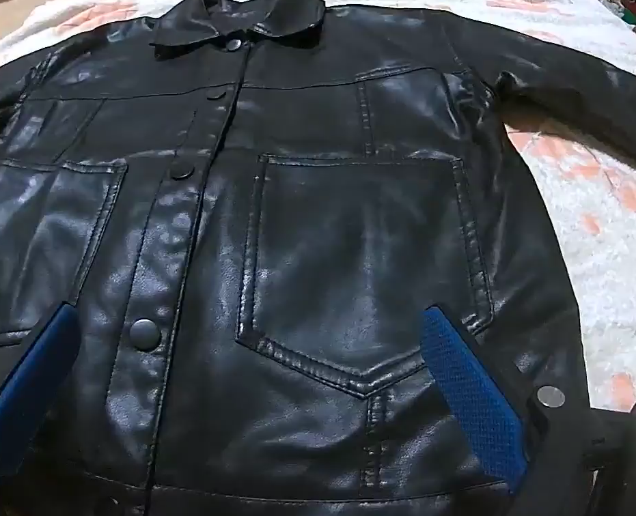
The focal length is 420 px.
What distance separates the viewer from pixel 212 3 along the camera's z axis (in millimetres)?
444

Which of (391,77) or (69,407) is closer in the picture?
(69,407)

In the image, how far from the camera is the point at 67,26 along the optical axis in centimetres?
46.6

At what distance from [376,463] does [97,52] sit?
0.440 metres

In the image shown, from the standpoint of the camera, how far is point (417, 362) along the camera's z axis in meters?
0.191

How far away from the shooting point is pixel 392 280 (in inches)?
8.45

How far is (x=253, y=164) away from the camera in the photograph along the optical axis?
0.262 meters

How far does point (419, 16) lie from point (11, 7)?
940mm

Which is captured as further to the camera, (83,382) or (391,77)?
(391,77)

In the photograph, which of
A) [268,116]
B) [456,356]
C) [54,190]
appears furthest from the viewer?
[268,116]

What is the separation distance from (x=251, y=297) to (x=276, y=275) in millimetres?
17

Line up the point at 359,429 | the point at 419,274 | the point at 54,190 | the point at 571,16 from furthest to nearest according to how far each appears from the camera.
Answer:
the point at 571,16
the point at 54,190
the point at 419,274
the point at 359,429

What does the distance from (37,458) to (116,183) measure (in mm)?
180

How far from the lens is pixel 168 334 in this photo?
0.659 feet

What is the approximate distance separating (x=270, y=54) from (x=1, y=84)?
30.9 cm

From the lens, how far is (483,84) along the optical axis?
28.2cm

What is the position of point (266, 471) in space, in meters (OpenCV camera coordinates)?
(-0.019, 0.096, 0.169)

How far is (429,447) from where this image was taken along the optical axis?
0.168 meters

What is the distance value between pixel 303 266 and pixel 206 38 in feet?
0.938

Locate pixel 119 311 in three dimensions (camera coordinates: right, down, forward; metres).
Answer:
(-0.104, 0.032, 0.206)

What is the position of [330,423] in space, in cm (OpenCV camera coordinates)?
(0.8, 7.5, 17.9)

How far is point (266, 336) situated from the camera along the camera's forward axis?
199 mm

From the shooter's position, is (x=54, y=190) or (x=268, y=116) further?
(x=268, y=116)
